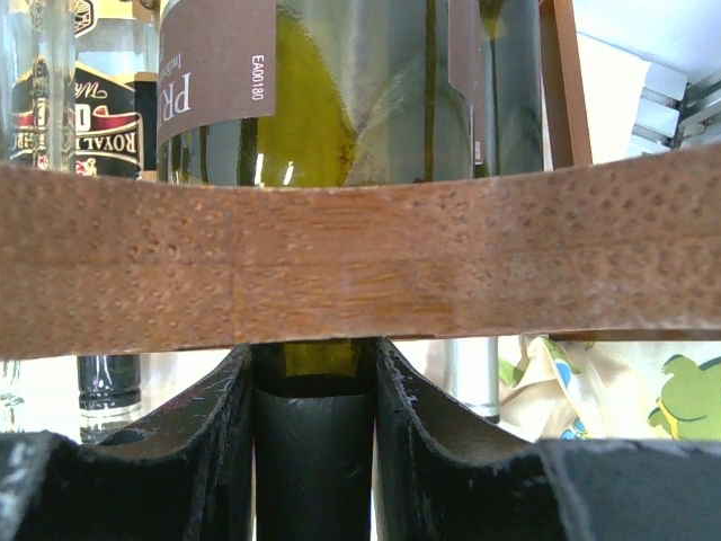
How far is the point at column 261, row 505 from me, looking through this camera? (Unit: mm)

101 millimeters

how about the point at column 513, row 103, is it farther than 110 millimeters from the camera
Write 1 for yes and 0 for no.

1

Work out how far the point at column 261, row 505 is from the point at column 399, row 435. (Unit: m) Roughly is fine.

0.05 meters

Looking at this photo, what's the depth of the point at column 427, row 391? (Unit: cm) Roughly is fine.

10 centimeters

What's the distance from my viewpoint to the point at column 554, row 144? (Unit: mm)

288 millimeters

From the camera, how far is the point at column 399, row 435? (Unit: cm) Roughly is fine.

7 centimeters

